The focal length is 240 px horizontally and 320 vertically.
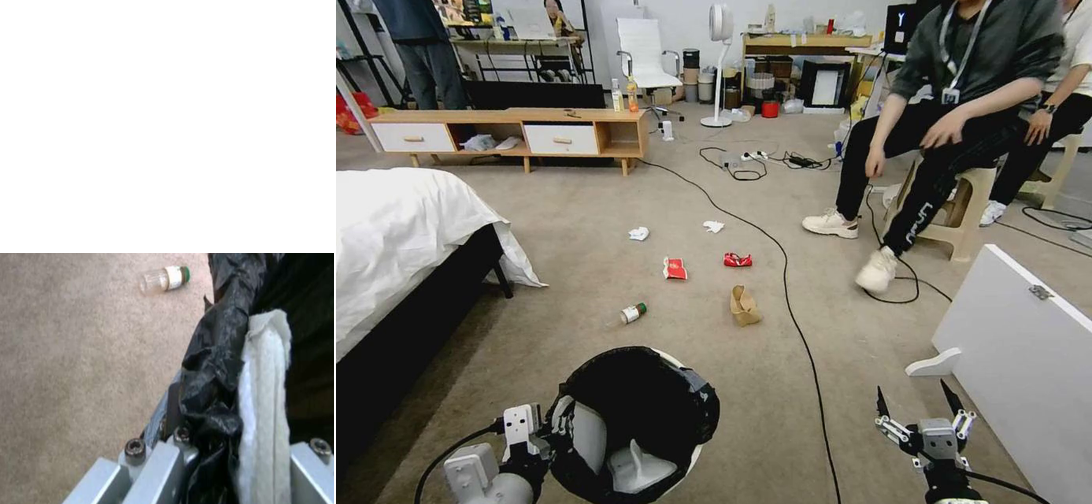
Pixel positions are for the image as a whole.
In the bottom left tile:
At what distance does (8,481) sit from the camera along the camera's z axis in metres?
0.429

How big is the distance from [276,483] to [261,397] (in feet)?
0.084

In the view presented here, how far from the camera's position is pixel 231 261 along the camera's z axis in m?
0.126

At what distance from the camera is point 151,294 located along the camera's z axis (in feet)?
2.445

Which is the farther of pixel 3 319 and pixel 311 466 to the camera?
pixel 3 319

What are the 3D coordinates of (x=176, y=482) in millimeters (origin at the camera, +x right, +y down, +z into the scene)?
(3, 29, 88)

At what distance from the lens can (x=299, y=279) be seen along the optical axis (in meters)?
0.152

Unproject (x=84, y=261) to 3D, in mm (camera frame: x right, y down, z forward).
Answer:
(-252, -270, 757)

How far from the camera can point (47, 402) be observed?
51.1cm

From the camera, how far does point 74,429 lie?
494mm

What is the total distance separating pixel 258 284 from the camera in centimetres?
12.3

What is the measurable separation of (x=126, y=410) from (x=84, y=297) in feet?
0.984

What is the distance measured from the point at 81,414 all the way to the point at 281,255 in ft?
1.521

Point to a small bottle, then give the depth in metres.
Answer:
[164, 279], 0.740 metres

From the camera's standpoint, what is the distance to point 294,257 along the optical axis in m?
0.141

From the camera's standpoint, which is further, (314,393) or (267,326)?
(314,393)

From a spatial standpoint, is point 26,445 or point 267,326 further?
point 26,445

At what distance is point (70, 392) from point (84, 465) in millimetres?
132
